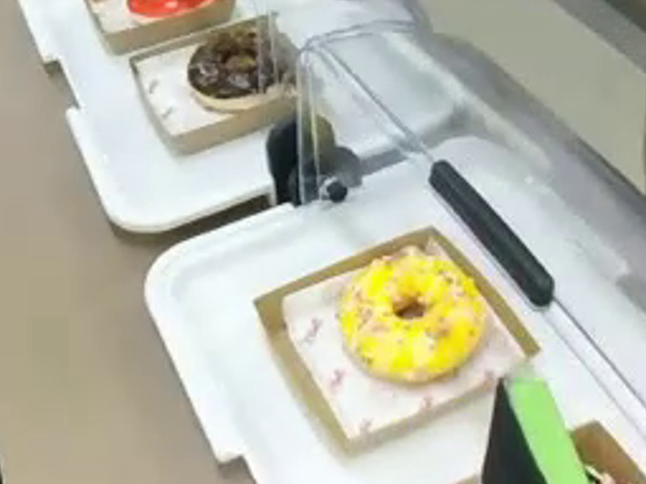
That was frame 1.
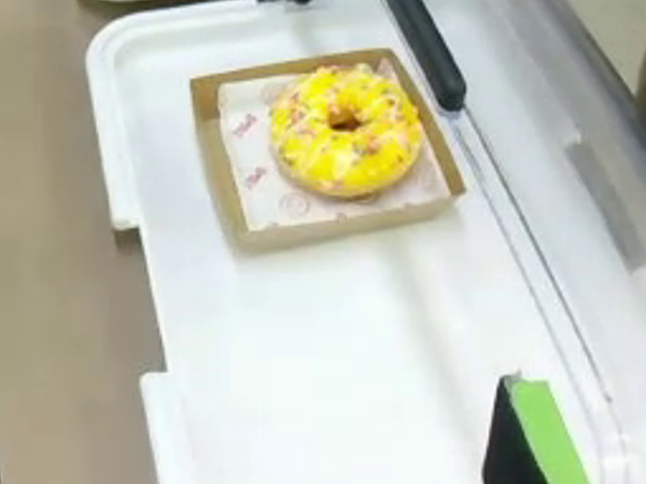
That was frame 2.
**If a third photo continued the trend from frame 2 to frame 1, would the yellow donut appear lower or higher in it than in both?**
lower

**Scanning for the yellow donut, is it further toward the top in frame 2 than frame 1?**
yes

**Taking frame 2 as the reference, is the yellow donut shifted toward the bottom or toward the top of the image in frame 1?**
toward the bottom

